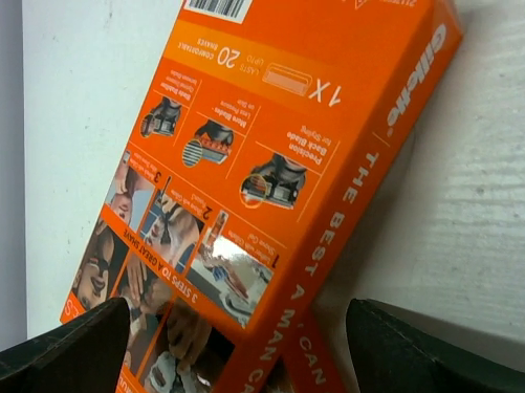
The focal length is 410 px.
If I wanted my jaws lined up with the top orange pack at <262, 210>, how far would I slide sideways? Say it as you would aloud. -> Right: one centimetre.
If I'm looking through this camera, how far away is the top orange pack at <262, 210>? Say it as you would aloud. -> Thirteen centimetres.
